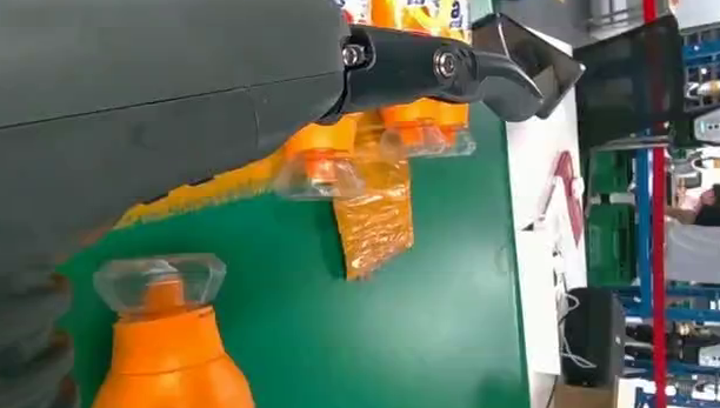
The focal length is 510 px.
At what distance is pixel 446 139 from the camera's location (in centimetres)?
48.2

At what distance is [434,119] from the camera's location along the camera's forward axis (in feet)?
1.52

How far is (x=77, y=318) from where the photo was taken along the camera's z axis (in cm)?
27.9

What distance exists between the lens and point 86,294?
284mm

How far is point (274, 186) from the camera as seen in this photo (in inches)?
15.49

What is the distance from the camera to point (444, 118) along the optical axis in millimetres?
474

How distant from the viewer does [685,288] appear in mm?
2101

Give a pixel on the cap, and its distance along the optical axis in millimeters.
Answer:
(159,281), 286 millimeters

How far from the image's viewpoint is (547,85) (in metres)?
0.61

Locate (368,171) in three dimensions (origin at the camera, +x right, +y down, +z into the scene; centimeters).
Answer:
(0.9, -3.0, 47.6)
